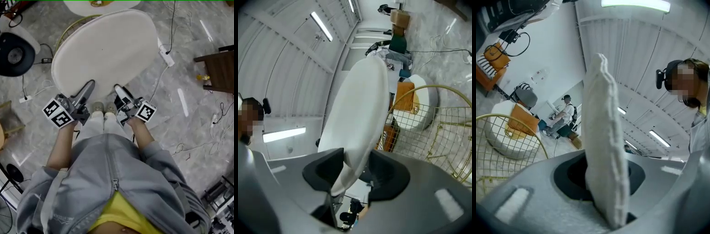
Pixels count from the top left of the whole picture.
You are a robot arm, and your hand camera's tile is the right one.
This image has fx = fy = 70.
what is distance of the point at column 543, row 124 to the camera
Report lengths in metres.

approx. 1.80 m

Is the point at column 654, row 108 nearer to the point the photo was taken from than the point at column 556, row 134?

yes

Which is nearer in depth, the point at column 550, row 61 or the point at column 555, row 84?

the point at column 550, row 61

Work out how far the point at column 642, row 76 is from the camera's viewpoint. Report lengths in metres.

approx. 1.40 m

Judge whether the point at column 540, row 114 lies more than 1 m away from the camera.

yes

